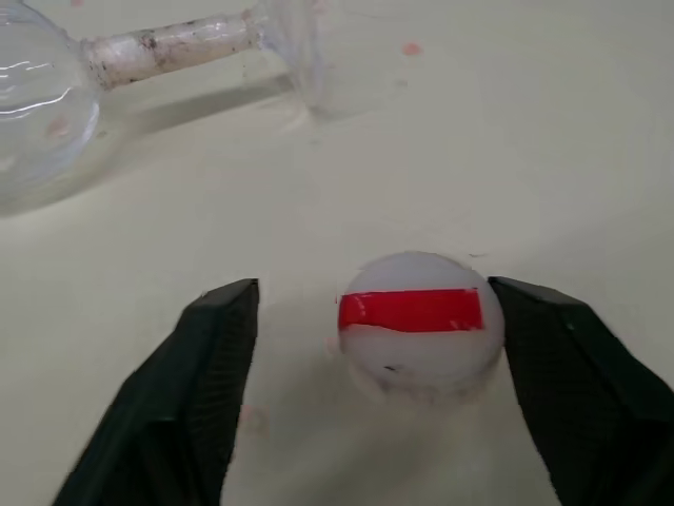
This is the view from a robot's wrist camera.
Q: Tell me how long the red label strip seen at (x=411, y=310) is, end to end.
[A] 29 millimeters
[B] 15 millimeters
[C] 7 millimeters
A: A
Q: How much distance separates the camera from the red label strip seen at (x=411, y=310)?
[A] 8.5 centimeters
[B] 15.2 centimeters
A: A
